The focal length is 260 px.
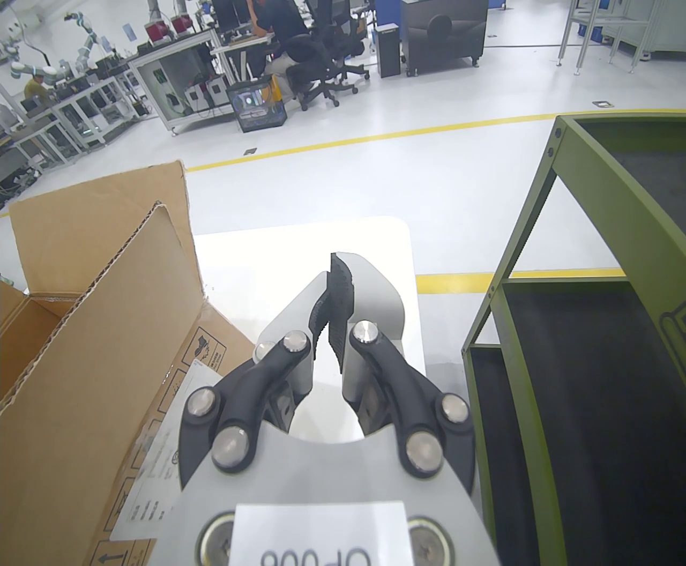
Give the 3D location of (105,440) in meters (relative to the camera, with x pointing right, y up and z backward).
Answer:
(-0.128, -0.093, -0.140)

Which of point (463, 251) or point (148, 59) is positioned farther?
point (148, 59)

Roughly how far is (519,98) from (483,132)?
670 millimetres

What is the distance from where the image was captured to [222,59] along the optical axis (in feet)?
8.477

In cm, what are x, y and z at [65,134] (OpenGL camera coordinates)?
(-395.9, 216.2, -357.5)

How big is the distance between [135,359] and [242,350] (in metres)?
0.145

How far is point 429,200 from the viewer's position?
1.425 meters

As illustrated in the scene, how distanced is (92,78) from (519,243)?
19.156 ft

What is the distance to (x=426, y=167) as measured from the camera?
1620 millimetres

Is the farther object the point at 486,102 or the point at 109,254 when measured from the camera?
the point at 486,102

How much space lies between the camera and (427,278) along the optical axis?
110.5 cm

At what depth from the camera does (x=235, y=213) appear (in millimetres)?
1782

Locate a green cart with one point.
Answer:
(589, 226)

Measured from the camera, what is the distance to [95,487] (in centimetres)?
13.7

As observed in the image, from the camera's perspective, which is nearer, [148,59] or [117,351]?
[117,351]

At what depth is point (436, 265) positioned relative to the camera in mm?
1145

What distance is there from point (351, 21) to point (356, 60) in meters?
0.652

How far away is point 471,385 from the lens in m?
0.689
